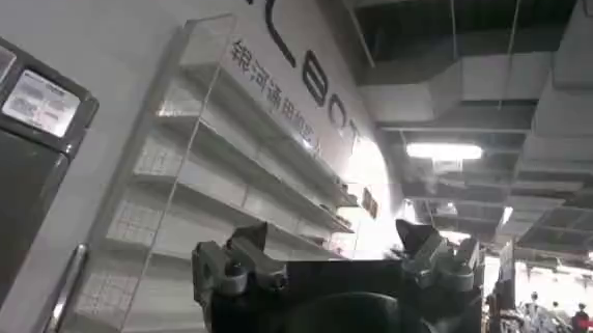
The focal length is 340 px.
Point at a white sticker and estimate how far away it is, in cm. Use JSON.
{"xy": [39, 104], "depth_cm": 61.5}
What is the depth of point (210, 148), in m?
2.292
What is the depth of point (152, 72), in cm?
196.6
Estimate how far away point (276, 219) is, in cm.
333.7
